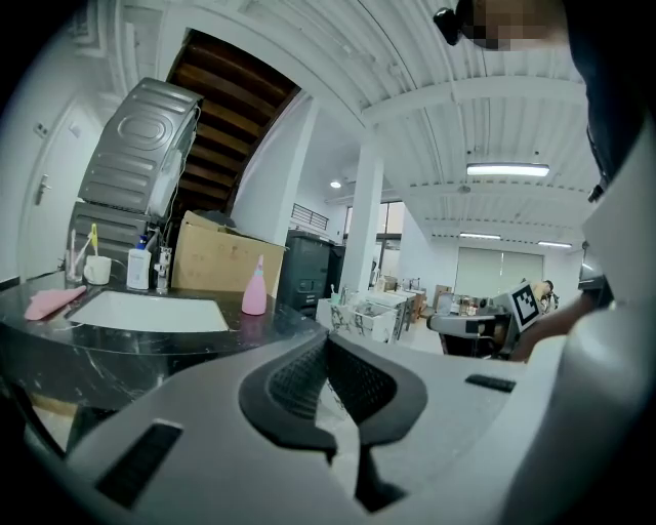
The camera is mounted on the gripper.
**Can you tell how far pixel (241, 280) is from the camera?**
0.73 m

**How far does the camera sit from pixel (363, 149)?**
1.73 m

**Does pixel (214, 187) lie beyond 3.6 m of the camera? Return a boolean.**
False

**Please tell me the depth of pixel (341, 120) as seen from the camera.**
1.37 m

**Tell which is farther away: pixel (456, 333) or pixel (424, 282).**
Pixel (424, 282)

